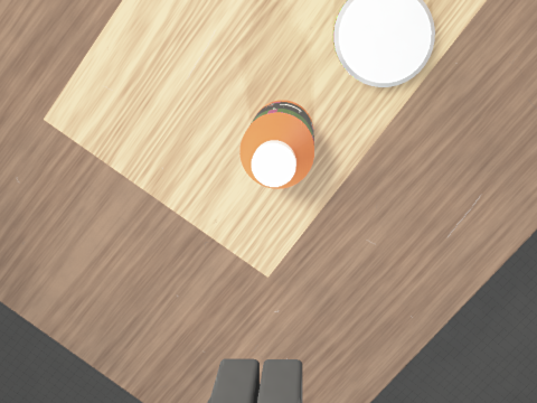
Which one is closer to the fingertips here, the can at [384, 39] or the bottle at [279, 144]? the bottle
